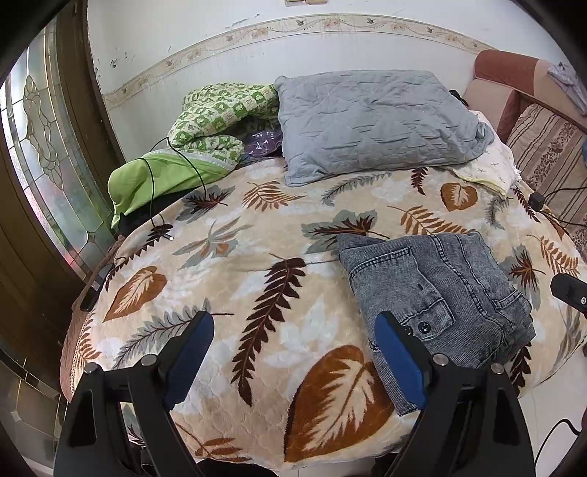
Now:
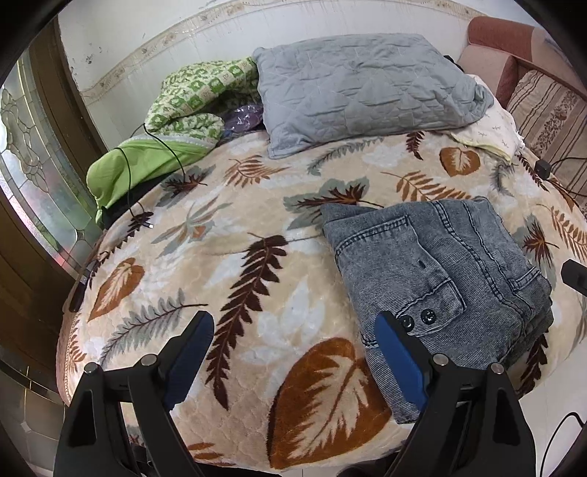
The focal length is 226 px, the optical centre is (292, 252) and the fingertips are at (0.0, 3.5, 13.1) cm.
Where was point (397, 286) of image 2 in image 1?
[400, 303]
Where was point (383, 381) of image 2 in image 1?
[386, 379]
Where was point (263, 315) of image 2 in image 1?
[285, 325]
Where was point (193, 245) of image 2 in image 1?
[219, 261]
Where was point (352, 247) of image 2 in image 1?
[364, 271]
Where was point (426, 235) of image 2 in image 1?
[424, 263]
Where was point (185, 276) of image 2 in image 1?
[212, 288]
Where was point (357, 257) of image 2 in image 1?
[368, 279]
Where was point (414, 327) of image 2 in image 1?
[412, 335]
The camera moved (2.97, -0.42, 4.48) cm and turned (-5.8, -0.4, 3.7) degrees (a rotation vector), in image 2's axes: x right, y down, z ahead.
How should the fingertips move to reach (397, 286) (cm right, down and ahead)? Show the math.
Same point in image 1: (400, 303)
Lens distortion: too large to triangulate
Depth ≈ 18.1 cm
Right of the camera ≈ 9.2 cm
Down from the camera ≈ 3.0 cm
Offset = (right, down, depth) - fingertips = (9.2, 3.0, 18.1) - (0.0, 3.5, 13.1) = (9.2, -0.5, 5.0) cm
Between the fingers? no
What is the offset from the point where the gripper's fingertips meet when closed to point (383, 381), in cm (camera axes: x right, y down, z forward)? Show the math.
Same point in image 1: (386, 379)
Lens distortion: significant, but it mostly cancels in the depth
Without the rotation = (386, 379) rotated by (5.8, 0.4, -3.7) degrees = (390, 345)
Disparity in y = 345 - 381 = -36 px
Pixels from centre = 345 - 252 = 93 px
Depth = (focal length · move down - pixels from centre · move ahead) / disparity = (226 · (-0.42) - 93 · 4.48) / (-36) = (-94.92 - 416.64) / (-36) = -511.56 / (-36) = 14.2 cm
Right of the camera ≈ 7.0 cm
Down from the camera ≈ 9.9 cm
Offset = (right, down, depth) - fingertips = (7.0, 9.9, 14.2) - (0.0, 3.5, 13.1) = (7.0, 6.4, 1.1) cm
Between the fingers? no
